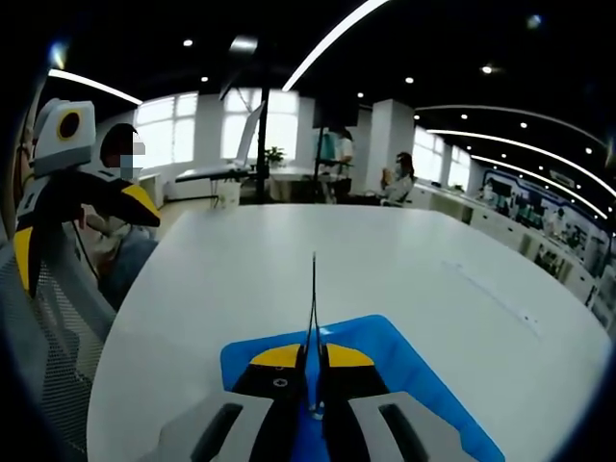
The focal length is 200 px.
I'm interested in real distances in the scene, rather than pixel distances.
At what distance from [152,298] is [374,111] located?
4.704 metres

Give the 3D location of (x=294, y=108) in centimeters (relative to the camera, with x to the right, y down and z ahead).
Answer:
(-33.5, -288.7, 350.4)

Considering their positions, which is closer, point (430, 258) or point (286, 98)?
point (430, 258)

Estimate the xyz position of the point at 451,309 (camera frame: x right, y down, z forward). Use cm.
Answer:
(20.5, 9.1, 23.2)

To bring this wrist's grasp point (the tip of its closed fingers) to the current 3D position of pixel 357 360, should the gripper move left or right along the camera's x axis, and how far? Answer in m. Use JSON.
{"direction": "right", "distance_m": 0.018}

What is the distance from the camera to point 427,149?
14.670ft

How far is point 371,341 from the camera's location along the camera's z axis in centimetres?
14.5

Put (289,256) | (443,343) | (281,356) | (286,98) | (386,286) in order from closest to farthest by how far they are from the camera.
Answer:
(281,356) → (443,343) → (386,286) → (289,256) → (286,98)

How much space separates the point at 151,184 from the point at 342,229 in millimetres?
3790

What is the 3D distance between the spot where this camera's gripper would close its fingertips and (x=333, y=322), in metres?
0.090

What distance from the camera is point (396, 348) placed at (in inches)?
4.88

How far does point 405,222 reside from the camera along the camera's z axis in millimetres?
623

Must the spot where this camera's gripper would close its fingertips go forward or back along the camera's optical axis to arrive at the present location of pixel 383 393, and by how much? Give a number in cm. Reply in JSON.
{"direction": "back", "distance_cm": 7.1}

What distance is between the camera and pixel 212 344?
16.2cm

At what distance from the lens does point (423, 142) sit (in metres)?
4.356

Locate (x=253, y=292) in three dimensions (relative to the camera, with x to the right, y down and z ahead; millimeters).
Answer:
(-71, 57, 245)

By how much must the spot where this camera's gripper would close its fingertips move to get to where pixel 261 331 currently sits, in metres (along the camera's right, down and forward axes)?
(-0.053, 0.024, 0.063)

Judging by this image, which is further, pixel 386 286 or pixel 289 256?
pixel 289 256

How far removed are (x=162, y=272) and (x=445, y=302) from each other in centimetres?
42.9

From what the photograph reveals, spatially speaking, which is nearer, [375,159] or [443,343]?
[443,343]

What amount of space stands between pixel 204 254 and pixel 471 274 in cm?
52.3

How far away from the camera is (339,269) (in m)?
0.318

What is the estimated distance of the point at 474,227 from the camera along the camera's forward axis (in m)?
1.942

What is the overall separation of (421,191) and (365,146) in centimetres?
210.3

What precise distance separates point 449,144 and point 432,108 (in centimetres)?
244.5

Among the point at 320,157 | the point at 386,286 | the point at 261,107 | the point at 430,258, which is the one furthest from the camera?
the point at 320,157

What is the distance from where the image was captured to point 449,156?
187.40 inches
